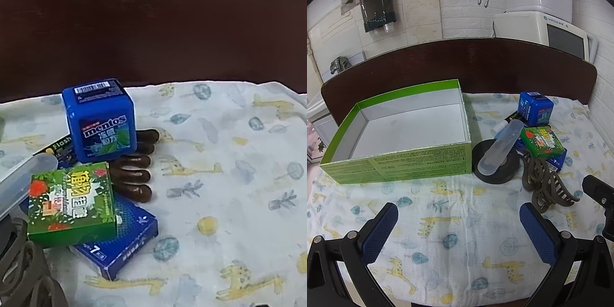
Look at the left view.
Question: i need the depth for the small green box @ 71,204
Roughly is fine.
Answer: About 20cm.

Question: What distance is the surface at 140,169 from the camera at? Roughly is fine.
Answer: About 27cm.

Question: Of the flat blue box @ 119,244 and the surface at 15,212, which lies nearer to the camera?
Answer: The flat blue box @ 119,244.

